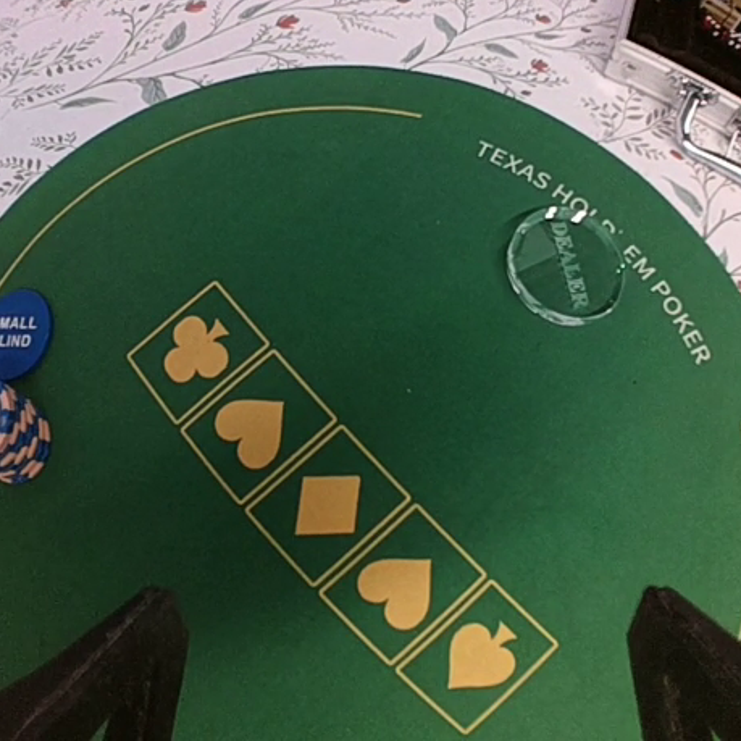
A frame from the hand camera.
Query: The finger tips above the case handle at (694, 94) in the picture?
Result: no
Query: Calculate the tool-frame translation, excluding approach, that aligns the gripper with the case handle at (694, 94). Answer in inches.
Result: 6.9 in right, 4.2 in up
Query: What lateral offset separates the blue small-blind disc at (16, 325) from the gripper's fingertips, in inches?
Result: 7.7 in left
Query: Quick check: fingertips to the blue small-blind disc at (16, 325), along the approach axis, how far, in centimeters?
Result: 14.8 cm
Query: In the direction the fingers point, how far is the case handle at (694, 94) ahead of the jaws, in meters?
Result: 0.258 m
